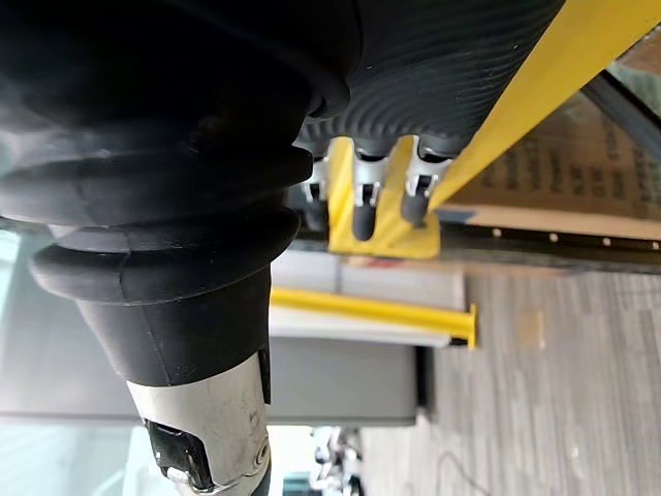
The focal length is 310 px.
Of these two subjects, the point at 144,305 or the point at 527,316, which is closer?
the point at 144,305

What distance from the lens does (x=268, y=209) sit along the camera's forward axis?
69 millimetres

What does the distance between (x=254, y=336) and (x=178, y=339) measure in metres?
0.020

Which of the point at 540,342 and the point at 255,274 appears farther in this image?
the point at 540,342

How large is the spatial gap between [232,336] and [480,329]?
1166mm

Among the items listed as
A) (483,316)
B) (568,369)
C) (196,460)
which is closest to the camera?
(196,460)

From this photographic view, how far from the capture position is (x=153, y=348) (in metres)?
0.071

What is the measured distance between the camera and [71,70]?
0.041m

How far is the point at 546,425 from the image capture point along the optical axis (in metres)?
0.807

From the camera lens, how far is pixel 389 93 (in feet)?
0.280

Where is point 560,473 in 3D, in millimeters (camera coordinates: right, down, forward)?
(587, 530, 761)

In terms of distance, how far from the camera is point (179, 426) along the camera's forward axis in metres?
0.082

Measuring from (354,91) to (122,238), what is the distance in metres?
0.066

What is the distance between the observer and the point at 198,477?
3.52 inches

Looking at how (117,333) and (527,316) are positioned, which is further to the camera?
(527,316)

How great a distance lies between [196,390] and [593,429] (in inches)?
37.32

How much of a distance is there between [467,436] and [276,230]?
1.331 meters

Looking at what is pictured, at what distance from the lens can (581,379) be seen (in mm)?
729

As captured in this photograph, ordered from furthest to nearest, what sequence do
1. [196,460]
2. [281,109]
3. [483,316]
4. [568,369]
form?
[483,316], [568,369], [196,460], [281,109]

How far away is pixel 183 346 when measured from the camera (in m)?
0.072

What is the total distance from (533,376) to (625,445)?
24.9 centimetres

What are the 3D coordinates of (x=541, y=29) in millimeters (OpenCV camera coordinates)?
(50, -53, 71)

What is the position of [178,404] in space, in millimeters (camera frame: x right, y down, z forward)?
(-37, 37, 79)
